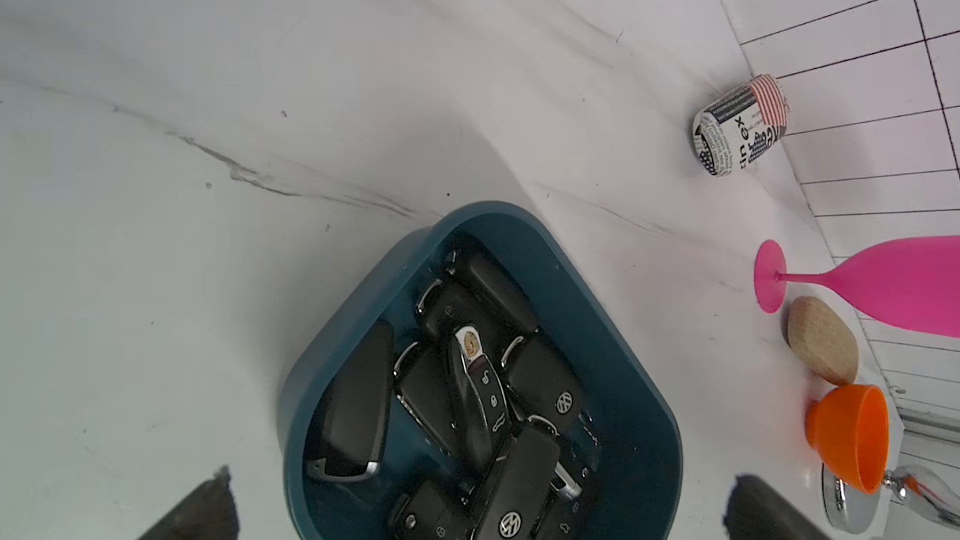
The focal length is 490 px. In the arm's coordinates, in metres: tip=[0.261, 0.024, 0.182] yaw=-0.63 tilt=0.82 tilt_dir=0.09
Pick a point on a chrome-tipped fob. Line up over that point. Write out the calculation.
Chrome-tipped fob: pixel (474, 380)
Going straight down, the gripper lands at: (247, 348)
Offset right in the picture ≈ 0.103 m
Offset up in the picture ≈ -0.022 m
Picture right, in the arm's axes = (cos(yaw), sin(yaw)) = (cos(-0.63), sin(-0.63)) = (0.808, -0.589)
Picture up, in the arm's axes = (-sin(yaw), cos(yaw)) = (0.589, 0.808)
Move = offset right · picture right + offset up · picture up = 0.103 · (0.808, -0.589) + (-0.022) · (0.589, 0.808) = (0.070, -0.078) m
New position = tip + move = (0.261, 0.024) + (0.070, -0.078) = (0.331, -0.054) m
Distance to move = √(0.070² + (-0.078)²) = 0.105 m
Lined up before the move (within 0.02 m)? 0.105 ≥ 0.02, so no
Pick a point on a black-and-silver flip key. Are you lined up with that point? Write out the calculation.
Black-and-silver flip key: pixel (474, 266)
Going straight down, the gripper lands at: (247, 348)
Offset right in the picture ≈ 0.109 m
Offset up in the picture ≈ 0.034 m
Picture right, in the arm's axes = (cos(yaw), sin(yaw)) = (cos(-0.63), sin(-0.63)) = (0.808, -0.589)
Picture up, in the arm's axes = (-sin(yaw), cos(yaw)) = (0.589, 0.808)
Move = offset right · picture right + offset up · picture up = 0.109 · (0.808, -0.589) + 0.034 · (0.589, 0.808) = (0.108, -0.037) m
New position = tip + move = (0.261, 0.024) + (0.108, -0.037) = (0.369, -0.013) m
Distance to move = √(0.108² + (-0.037)²) = 0.114 m
Lined up (within 0.02 m)? 0.114 ≥ 0.02, so no
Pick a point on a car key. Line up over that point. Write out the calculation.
Car key: pixel (430, 522)
Going straight down, the gripper lands at: (247, 348)
Offset right in the picture ≈ 0.088 m
Offset up in the picture ≈ -0.093 m
Picture right, in the arm's axes = (cos(yaw), sin(yaw)) = (cos(-0.63), sin(-0.63)) = (0.808, -0.589)
Picture up, in the arm's axes = (-sin(yaw), cos(yaw)) = (0.589, 0.808)
Move = offset right · picture right + offset up · picture up = 0.088 · (0.808, -0.589) + (-0.093) · (0.589, 0.808) = (0.016, -0.127) m
New position = tip + move = (0.261, 0.024) + (0.016, -0.127) = (0.277, -0.103) m
Distance to move = √(0.016² + (-0.127)²) = 0.128 m
Lined up before the move (within 0.02 m)? 0.128 ≥ 0.02, so no
